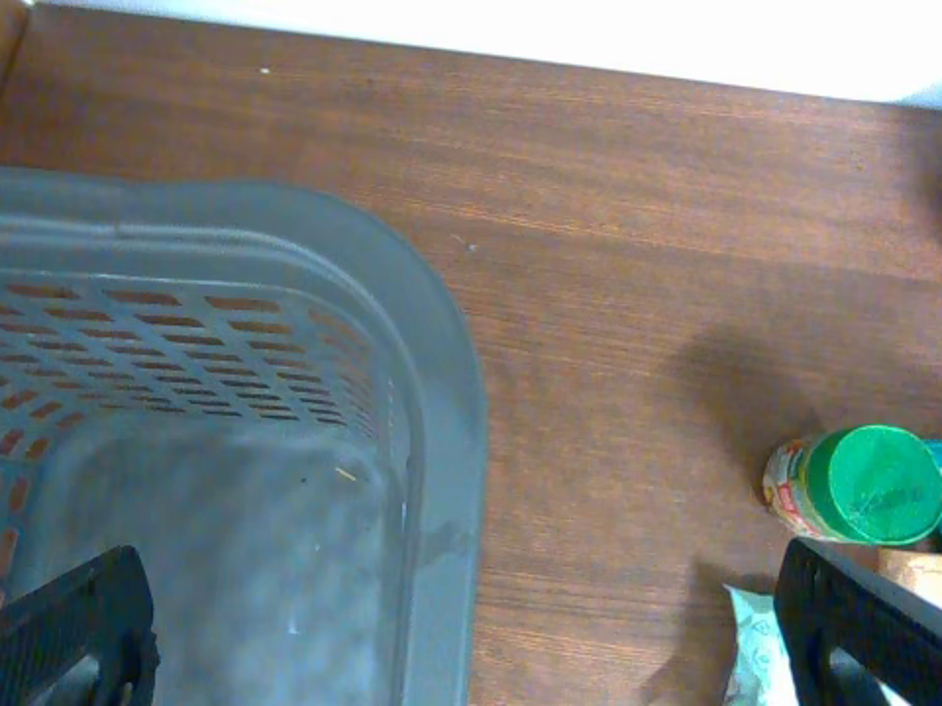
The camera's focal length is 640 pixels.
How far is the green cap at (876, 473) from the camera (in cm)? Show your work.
True size: about 6.4 cm
Edge pixels: (876, 426), (876, 542)
Size in the image = 542 - 426 = 116 px
Distance from the camera = focal length * true size / size in the image = 640 * 6.4 / 116 = 35.3 cm
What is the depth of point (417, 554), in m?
0.150
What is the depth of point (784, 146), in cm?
50.2
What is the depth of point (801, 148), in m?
0.501
